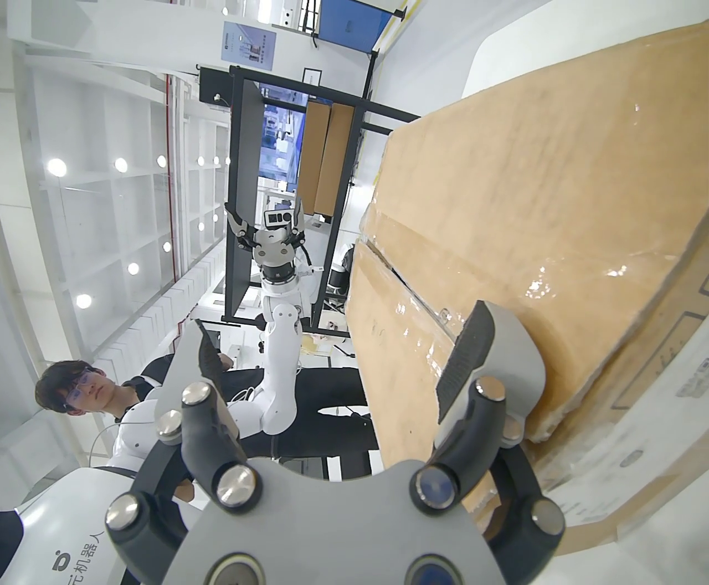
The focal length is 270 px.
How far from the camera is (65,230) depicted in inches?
121.33

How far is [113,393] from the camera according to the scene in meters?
0.903

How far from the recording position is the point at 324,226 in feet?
2.820

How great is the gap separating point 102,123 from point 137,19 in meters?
1.513

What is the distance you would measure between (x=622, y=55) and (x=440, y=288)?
10.9 centimetres

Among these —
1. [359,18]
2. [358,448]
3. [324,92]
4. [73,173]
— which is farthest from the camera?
[73,173]

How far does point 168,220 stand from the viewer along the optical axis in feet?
16.382

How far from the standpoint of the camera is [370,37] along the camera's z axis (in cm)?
267.0

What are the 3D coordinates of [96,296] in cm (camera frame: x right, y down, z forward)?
(-356.5, 13.0, 359.9)

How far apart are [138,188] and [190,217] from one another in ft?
3.283

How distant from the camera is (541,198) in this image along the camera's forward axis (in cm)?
8.9

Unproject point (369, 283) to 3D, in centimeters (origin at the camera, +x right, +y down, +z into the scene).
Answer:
(1.8, -0.3, 27.1)

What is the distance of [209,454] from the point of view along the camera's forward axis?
0.207 feet

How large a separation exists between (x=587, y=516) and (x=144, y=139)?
6074 mm

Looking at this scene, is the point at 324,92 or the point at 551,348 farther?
the point at 324,92

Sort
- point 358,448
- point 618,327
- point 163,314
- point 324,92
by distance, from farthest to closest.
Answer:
point 163,314 > point 358,448 > point 324,92 > point 618,327

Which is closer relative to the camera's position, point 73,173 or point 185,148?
point 73,173

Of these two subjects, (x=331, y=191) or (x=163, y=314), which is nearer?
(x=331, y=191)

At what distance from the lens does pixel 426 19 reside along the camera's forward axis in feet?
6.078

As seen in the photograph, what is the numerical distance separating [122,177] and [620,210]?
5.445 m

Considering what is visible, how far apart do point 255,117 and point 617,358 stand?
983 millimetres

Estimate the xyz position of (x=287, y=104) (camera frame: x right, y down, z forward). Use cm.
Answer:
(-22.3, -63.7, 91.7)

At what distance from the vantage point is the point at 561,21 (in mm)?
273
